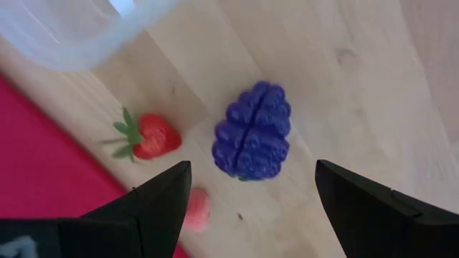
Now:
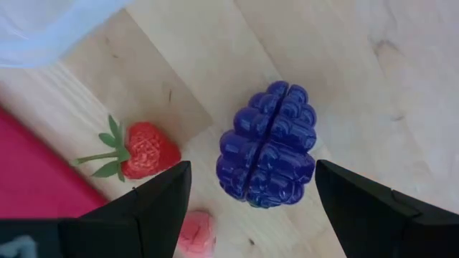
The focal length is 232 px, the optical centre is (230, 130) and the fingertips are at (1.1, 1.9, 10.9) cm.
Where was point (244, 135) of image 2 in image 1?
[233, 124]
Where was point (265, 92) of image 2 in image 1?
[251, 90]
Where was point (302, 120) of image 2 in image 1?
[279, 112]
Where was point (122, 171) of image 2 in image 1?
[134, 153]
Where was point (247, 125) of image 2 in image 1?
[236, 116]
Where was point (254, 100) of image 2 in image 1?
[242, 96]
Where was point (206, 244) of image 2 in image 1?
[203, 216]
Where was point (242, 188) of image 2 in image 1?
[232, 165]
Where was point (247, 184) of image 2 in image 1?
[236, 162]
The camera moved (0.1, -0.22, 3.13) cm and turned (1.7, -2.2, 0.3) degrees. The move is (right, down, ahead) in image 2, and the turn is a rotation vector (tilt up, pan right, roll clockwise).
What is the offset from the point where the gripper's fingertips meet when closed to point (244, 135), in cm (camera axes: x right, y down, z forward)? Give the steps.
In image 1: (233, 124)
Lens distortion: small
Without the rotation = (233, 124) rotated by (-1.7, 2.2, -0.3) degrees = (242, 131)
Shift in y = 131 − 135 = -4 px, too small to triangulate
Depth by eye ≈ 11.2 cm
Right of the camera = (x − centre x) × depth / focal length = (244 − 230) × 11.2 / 232 = 0.7 cm
Down from the camera = (y − centre y) × depth / focal length = (135 − 130) × 11.2 / 232 = 0.2 cm
Offset = (right, down, depth) − fingertips = (0.7, 0.2, 11.2) − (1.1, 1.9, 10.9) = (-0.4, -1.7, 0.3) cm
Between the fingers? maybe
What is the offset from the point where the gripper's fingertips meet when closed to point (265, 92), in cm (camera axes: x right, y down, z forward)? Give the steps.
In image 1: (251, 90)
Lens distortion: small
Without the rotation = (251, 90) rotated by (-1.7, 2.2, -0.3) degrees = (260, 97)
Shift in x = 260 − 265 = -5 px, too small to triangulate
Depth by eye ≈ 12.1 cm
Right of the camera = (x − centre x) × depth / focal length = (265 − 230) × 12.1 / 232 = 1.8 cm
Down from the camera = (y − centre y) × depth / focal length = (92 − 130) × 12.1 / 232 = -2.0 cm
Offset = (right, down, depth) − fingertips = (1.8, -2.0, 12.1) − (1.1, 1.9, 10.9) = (0.7, -3.9, 1.2) cm
Between the fingers? no
